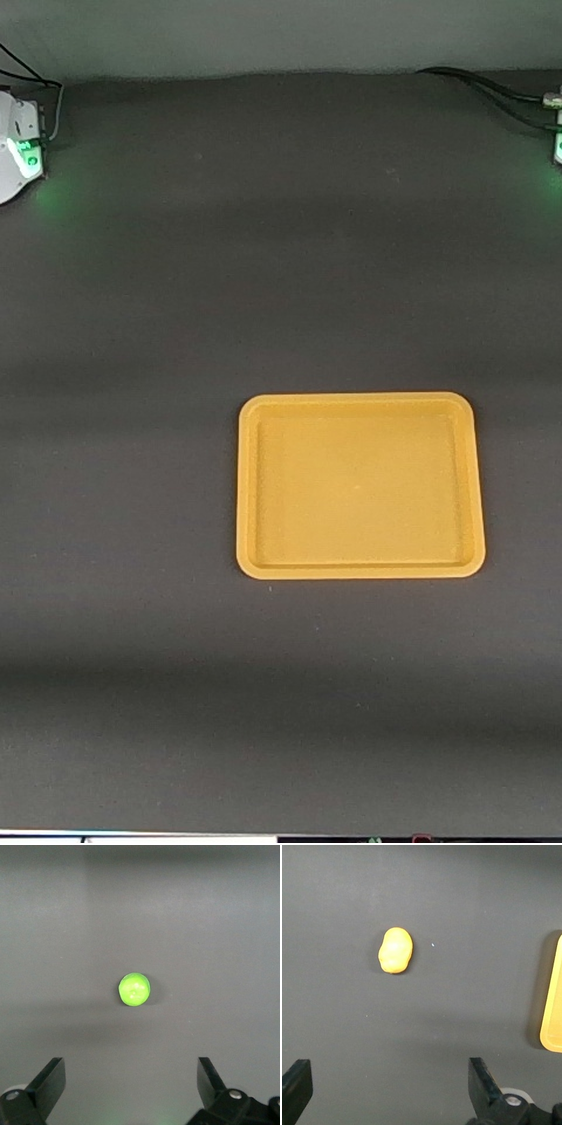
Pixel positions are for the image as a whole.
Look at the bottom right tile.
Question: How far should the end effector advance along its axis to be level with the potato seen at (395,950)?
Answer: Around 377 mm forward.

